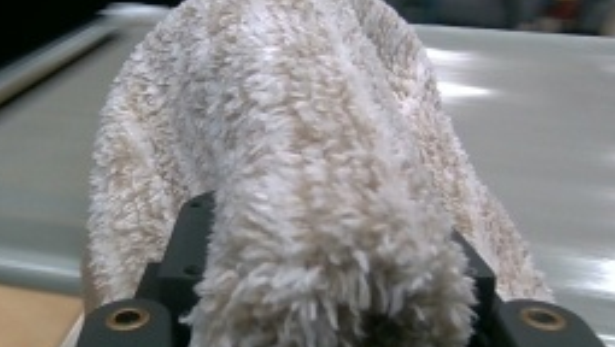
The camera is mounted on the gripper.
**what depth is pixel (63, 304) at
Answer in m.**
Looking through the camera, pixel (63, 304) is about 0.372 m away.

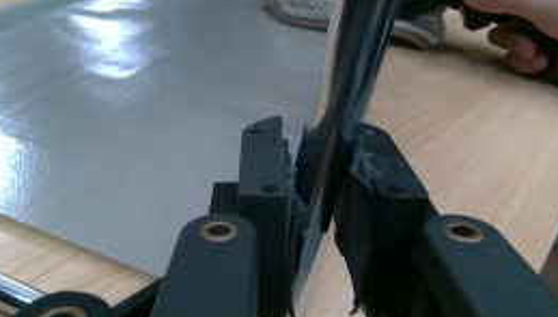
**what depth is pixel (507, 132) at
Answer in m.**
Looking through the camera, pixel (507, 132) is about 0.324 m away.

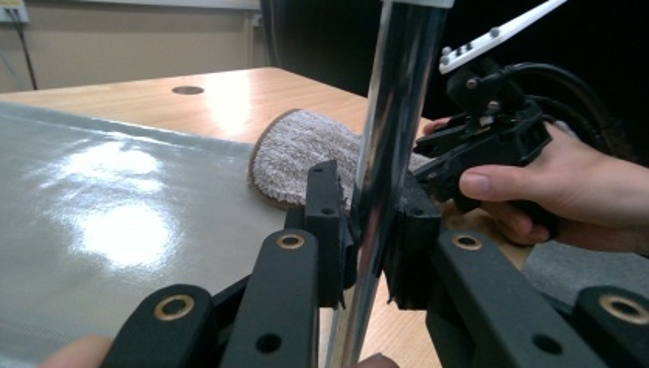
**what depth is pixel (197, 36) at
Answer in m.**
Looking through the camera, pixel (197, 36) is about 1.712 m away.

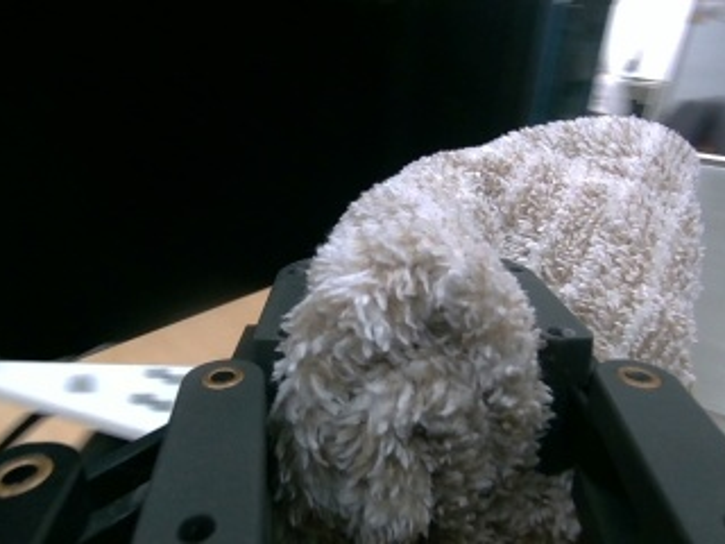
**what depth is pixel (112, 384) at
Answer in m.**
Looking through the camera, pixel (112, 384) is about 0.178 m away.

